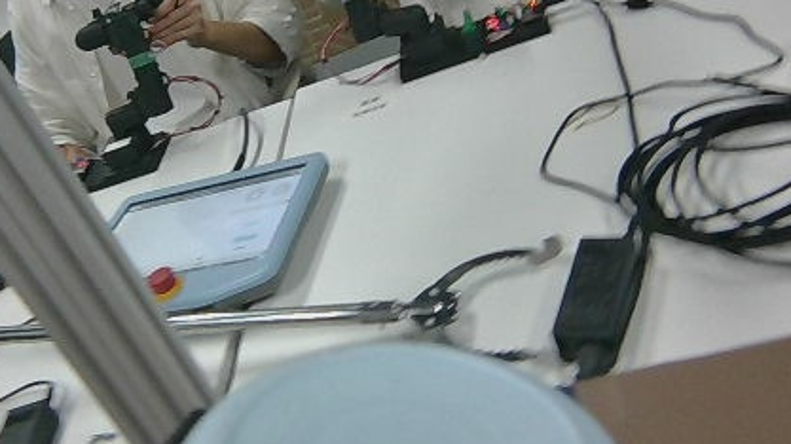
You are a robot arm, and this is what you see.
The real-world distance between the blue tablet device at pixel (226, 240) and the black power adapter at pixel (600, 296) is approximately 16.3 inches.
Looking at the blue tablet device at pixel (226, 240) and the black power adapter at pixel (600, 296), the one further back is the blue tablet device.
